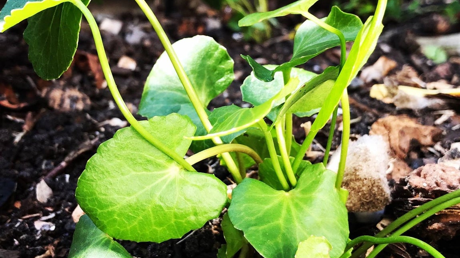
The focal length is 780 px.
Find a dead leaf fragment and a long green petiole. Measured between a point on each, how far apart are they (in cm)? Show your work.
Dead leaf fragment: at (405, 133), depth: about 34.6 cm
Long green petiole: at (178, 69), depth: about 24.0 cm
Offset in the image plane: about 8.9 cm
Depth offset = 34.6 - 24.0 = 10.6 cm
Distance = sqrt(offset in the image plane^2 + depth offset^2) = sqrt(8.9^2 + 10.6^2) = 13.8 cm
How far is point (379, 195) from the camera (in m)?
0.29
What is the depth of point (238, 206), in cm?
23.0
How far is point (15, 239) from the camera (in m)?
0.29
